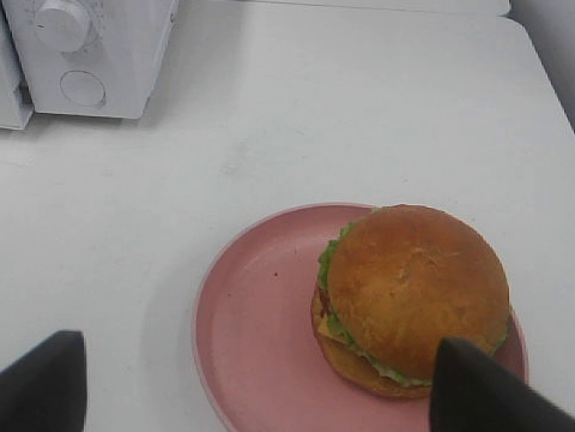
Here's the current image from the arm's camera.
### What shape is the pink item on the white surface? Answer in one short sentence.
It is round.

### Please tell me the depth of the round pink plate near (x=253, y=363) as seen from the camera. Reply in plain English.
About 378 mm.

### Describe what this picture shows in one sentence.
A burger sits on a pink plate on a white surface, with part of a white object with round features at the top left and dark gripper fingers at the bottom edge.

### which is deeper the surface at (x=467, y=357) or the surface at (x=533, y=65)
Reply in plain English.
The surface at (x=533, y=65) lies farther out.

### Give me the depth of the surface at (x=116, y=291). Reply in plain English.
Roughly 415 mm.

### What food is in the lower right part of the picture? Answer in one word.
Burger

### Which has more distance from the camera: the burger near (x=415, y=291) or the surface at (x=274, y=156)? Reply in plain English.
The surface at (x=274, y=156).

